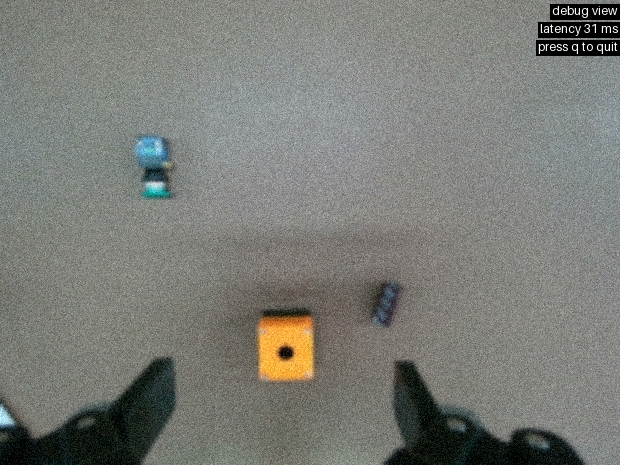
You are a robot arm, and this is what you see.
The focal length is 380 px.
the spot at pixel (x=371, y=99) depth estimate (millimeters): 511
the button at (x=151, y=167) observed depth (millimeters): 491
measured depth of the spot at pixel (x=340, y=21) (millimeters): 492
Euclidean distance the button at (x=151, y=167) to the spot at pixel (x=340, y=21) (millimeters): 315
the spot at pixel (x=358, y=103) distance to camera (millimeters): 511
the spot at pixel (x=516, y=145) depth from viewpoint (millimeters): 531
